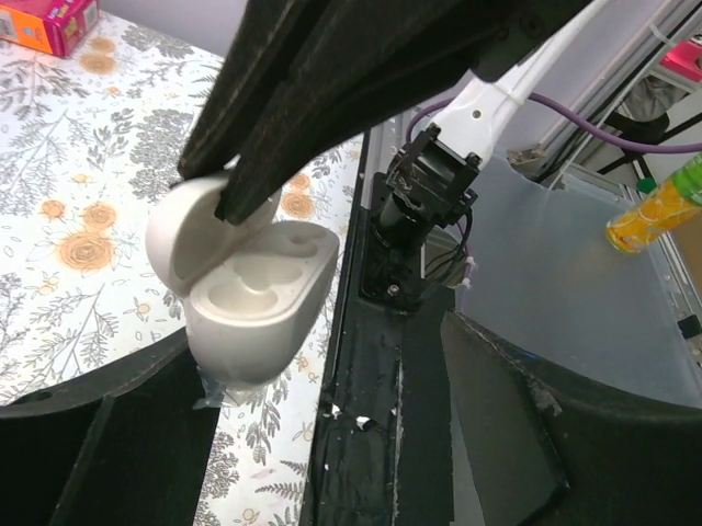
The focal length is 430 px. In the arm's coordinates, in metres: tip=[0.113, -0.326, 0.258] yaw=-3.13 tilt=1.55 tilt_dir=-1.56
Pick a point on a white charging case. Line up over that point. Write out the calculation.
White charging case: at (252, 282)
Going straight down, the gripper lands at: (238, 474)
Offset right in the picture ≈ -0.034 m, ignoring height (the point only appears right of the landing spot because of the viewpoint)
Offset up in the picture ≈ -0.018 m, ignoring height (the point only appears above the landing spot because of the viewpoint)
Picture right, in the arm's axes = (cos(yaw), sin(yaw)) = (cos(-3.13), sin(-3.13)) = (-1.000, -0.012)
Picture up, in the arm's axes = (-sin(yaw), cos(yaw)) = (0.012, -1.000)
Move = offset right × picture right + offset up × picture up = -0.034 × (-1.000, -0.012) + (-0.018) × (0.012, -1.000) = (0.034, 0.018) m
New position = tip + move = (0.113, -0.326) + (0.034, 0.018) = (0.147, -0.308) m
Distance to move = √(0.034² + 0.018²) = 0.038 m
Already lined up (within 0.02 m)? 0.038 ≥ 0.02, so no
